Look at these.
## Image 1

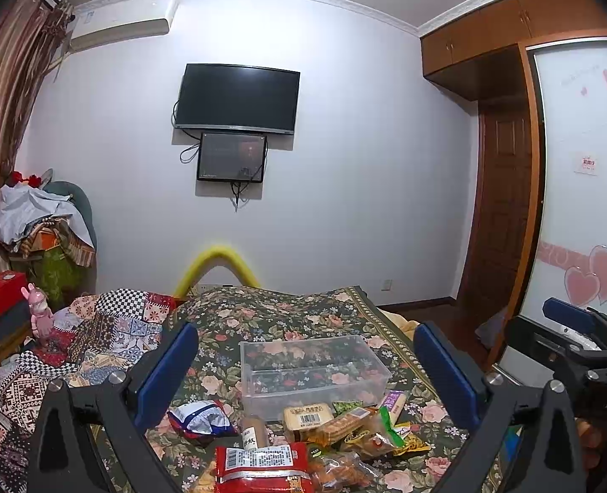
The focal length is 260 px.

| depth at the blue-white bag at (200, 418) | 309 millimetres. |
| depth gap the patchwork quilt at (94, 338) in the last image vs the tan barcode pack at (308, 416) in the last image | 362 millimetres. |
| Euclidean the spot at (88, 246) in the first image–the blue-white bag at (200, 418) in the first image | 1434 millimetres. |
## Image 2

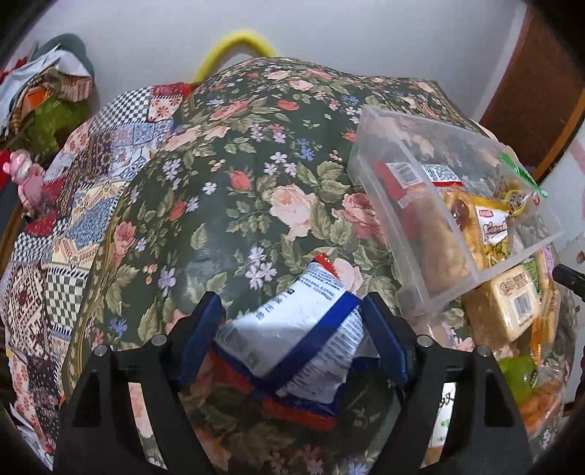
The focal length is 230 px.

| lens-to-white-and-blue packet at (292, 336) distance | 99 millimetres. |
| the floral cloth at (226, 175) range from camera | 175 millimetres. |
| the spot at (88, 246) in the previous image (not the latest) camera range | 1155 millimetres. |
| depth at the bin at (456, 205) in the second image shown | 135 millimetres. |
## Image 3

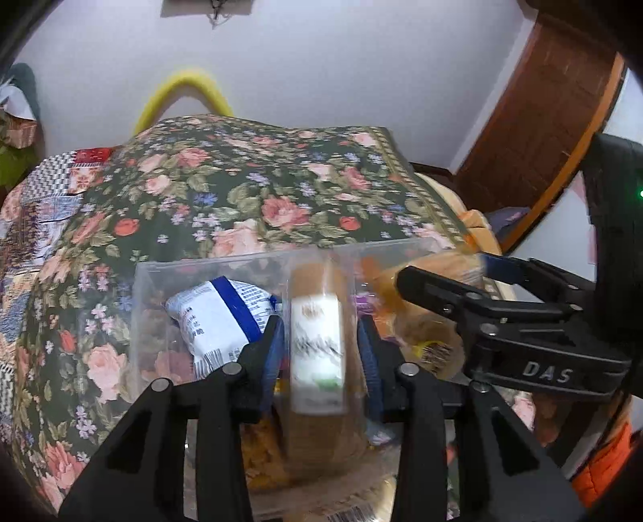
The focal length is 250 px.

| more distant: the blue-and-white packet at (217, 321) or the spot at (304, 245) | The spot at (304, 245). |
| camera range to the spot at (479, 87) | 1268 millimetres. |
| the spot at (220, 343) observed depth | 111 millimetres. |
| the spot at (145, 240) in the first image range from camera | 1420 millimetres. |
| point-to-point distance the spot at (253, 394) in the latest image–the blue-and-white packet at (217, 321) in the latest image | 63 millimetres. |
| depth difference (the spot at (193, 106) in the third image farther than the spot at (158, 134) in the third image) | 586 millimetres. |
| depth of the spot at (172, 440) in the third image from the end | 280 millimetres. |
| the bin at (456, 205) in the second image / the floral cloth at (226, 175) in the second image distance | 184 millimetres. |
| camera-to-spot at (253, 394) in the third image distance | 68 millimetres. |
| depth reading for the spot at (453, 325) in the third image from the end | 1843 millimetres. |
